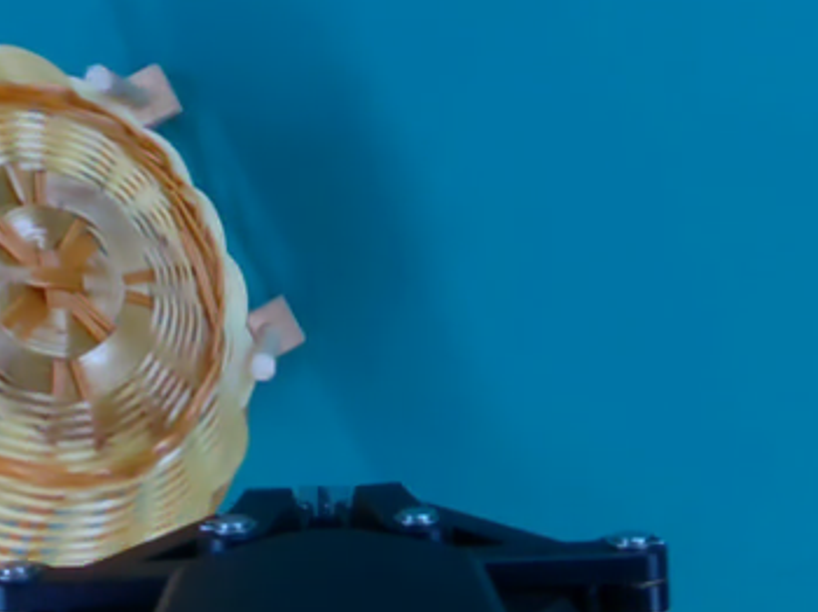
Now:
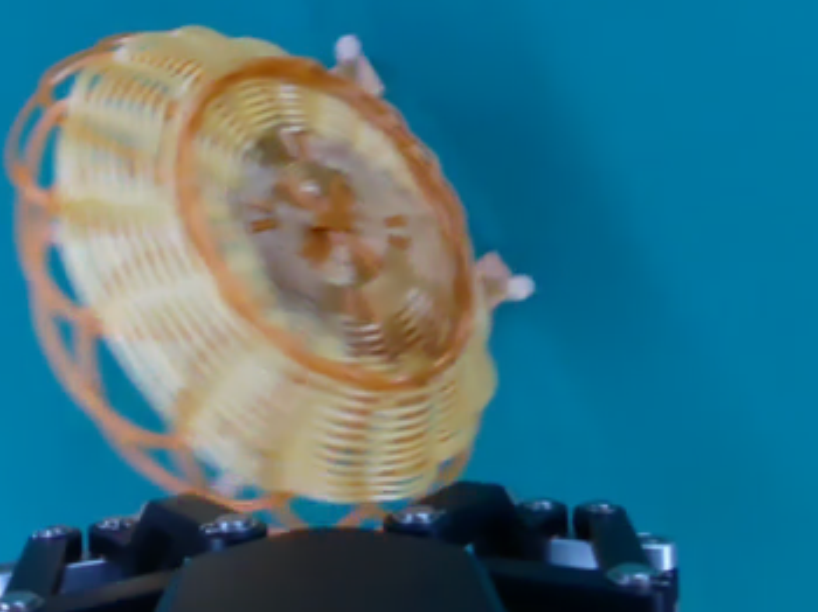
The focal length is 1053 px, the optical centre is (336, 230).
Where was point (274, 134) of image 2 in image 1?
[2, 172]
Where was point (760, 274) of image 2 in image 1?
[569, 349]
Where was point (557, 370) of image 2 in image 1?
[343, 429]
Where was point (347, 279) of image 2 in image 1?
[59, 349]
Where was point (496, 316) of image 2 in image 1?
[284, 366]
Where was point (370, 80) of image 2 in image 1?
[169, 97]
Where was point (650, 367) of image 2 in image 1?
[442, 436]
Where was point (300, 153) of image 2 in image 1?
[31, 195]
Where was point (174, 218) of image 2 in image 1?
out of view
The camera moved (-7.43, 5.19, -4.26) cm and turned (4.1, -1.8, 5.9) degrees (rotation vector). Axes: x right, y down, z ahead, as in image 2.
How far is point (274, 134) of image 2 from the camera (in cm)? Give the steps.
In image 1: (2, 172)
Lens distortion: small
With the camera's turn undone = (2, 172) rotated by (-4.1, 1.8, -5.9) degrees = (38, 280)
Shift in x = 38 - 274 = -236 px
Pixels from centre = 38 - 336 = -298 px
Depth = (focal length * move right - pixels from centre * move ahead) / shift = (1053 * (-7.43) - (-298) * (-4.26)) / (-236) = (-7823.79 - 1269.48) / (-236) = -9093.27 / (-236) = 38.5 cm
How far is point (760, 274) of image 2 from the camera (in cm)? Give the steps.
In image 1: (569, 349)
Lens distortion: small
With the camera's turn undone = (569, 349) rotated by (-4.1, 1.8, -5.9) degrees = (622, 400)
Shift in x = 622 - 760 = -138 px
Pixels from centre = 622 - 336 = 286 px
Depth = (focal length * move right - pixels from centre * move ahead) / shift = (1053 * (-7.43) - 286 * (-4.26)) / (-138) = (-7823.79 - (-1218.36)) / (-138) = -6605.43 / (-138) = 47.9 cm
